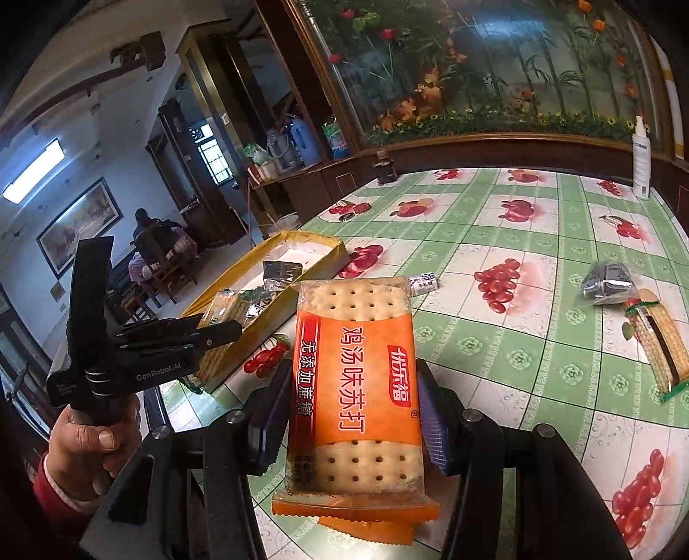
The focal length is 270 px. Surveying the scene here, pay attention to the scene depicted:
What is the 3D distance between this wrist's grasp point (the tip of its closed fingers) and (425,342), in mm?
136

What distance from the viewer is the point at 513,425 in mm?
152

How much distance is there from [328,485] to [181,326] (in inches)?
8.29

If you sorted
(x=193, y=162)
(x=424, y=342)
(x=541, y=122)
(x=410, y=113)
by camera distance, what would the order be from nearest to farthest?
(x=424, y=342), (x=541, y=122), (x=410, y=113), (x=193, y=162)

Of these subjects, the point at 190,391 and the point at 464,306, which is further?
the point at 190,391

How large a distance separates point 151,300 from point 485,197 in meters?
4.181

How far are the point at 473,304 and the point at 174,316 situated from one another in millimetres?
3105

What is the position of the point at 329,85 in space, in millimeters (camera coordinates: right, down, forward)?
(-132, -1251, 1197)

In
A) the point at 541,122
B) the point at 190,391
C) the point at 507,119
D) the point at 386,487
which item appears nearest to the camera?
the point at 386,487

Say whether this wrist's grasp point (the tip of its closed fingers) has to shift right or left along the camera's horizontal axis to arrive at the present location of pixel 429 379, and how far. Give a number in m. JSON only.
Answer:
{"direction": "right", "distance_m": 0.030}

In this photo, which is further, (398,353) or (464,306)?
(464,306)

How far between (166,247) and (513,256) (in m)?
3.493

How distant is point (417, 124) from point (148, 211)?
476.9 centimetres

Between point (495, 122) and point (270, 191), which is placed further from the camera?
point (270, 191)

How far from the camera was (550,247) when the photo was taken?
0.898 ft

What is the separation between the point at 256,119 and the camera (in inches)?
73.19

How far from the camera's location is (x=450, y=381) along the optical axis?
204 millimetres

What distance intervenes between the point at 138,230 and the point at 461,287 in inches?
134.92

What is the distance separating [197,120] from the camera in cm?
346.6

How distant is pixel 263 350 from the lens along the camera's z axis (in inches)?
12.63

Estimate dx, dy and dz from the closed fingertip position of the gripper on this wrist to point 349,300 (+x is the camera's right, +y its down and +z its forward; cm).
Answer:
(-0.2, -3.4, 0.1)

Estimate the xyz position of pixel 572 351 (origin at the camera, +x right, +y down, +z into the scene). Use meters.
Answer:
(0.194, 0.048, 0.170)

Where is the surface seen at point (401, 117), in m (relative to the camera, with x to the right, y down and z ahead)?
(0.266, -0.964, 1.173)

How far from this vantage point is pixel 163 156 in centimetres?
339.1

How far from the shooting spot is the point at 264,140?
6.399 feet

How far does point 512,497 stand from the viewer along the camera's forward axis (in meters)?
0.113

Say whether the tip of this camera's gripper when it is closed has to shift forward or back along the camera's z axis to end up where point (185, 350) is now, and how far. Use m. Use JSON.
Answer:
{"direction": "forward", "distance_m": 0.019}
